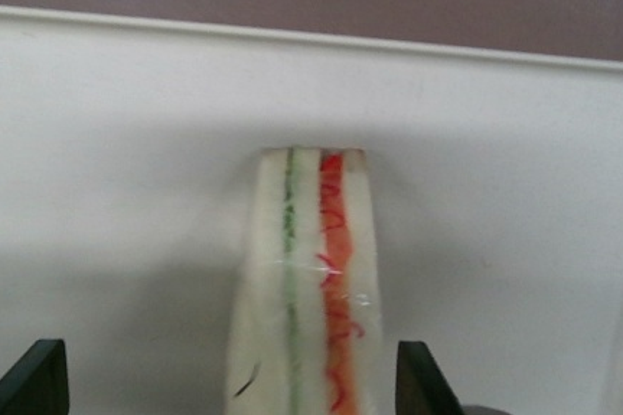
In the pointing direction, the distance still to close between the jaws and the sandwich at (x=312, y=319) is 5.1 centimeters.
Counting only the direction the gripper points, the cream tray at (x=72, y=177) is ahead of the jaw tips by 10.3 centimeters.
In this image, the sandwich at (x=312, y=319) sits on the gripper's right.
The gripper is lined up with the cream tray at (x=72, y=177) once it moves 8.2 centimeters to the left and 3.2 centimeters up.
